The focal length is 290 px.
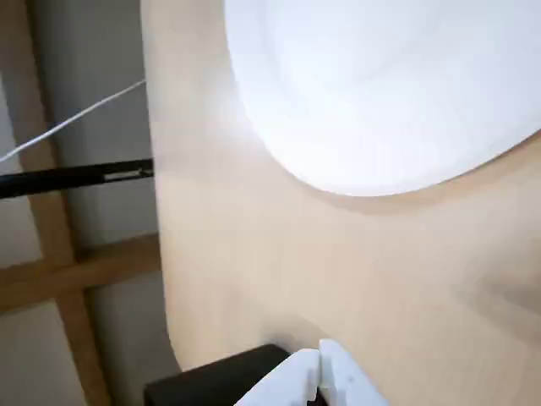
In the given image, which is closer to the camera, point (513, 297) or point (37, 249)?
point (513, 297)

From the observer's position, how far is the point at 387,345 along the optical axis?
156 mm

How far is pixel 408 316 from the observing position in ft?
0.466

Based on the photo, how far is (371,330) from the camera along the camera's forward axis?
0.161 m

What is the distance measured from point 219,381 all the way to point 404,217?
142 millimetres

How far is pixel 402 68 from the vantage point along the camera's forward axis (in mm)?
113

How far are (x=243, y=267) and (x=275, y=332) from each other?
0.060 metres

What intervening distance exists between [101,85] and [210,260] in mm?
625

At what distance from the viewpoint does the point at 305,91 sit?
5.95 inches

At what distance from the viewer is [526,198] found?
96 mm

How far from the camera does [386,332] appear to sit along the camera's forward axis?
0.154 m

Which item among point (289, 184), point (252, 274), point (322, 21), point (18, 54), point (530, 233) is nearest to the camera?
point (530, 233)

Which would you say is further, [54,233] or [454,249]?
[54,233]

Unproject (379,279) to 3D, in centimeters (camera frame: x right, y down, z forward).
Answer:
(6.7, 2.9, 14.9)

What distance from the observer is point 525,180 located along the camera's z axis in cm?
9.5

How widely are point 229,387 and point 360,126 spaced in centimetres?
16.5

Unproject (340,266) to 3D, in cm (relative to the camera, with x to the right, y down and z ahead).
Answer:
(5.3, 2.5, 16.7)

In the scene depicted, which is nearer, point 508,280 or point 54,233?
point 508,280

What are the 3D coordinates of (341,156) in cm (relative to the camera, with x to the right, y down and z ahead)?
(4.5, -3.2, 14.0)

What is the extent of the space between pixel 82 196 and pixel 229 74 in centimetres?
70.9

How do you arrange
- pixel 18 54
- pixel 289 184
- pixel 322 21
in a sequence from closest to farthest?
pixel 322 21
pixel 289 184
pixel 18 54

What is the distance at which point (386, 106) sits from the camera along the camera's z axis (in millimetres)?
121

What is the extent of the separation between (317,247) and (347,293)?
3.1 cm
